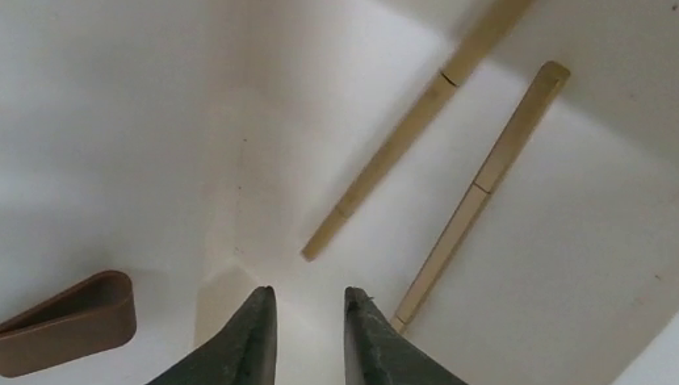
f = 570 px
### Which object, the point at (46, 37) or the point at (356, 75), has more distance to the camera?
The point at (356, 75).

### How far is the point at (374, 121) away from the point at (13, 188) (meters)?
0.113 meters.

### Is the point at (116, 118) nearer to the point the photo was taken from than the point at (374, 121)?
Yes.

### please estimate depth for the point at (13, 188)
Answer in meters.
0.109 meters.

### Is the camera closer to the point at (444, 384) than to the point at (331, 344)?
Yes.

